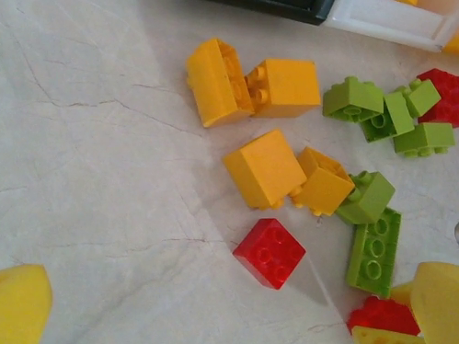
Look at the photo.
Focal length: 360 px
**Question:** Before grasping the red lego seen at (268, 251), should you move the gripper right? (yes/no)
**Answer:** yes

**Question:** Which way to the yellow lego seen at (264, 168) from the tool tip, left or right? Answer in a sentence.
**Answer:** For alignment with the yellow lego seen at (264, 168), the direction of travel is right.

**Question:** Must the end effector translate rightward to align with the green lego seen at (354, 101)? (yes/no)
**Answer:** yes

**Question:** How far does the hand have to reach forward to get level with the red lego seen at (268, 251) (centimetres)? Answer in a sentence.
**Answer:** The gripper's remaining advance to be level with the red lego seen at (268, 251) is 9.9 cm.

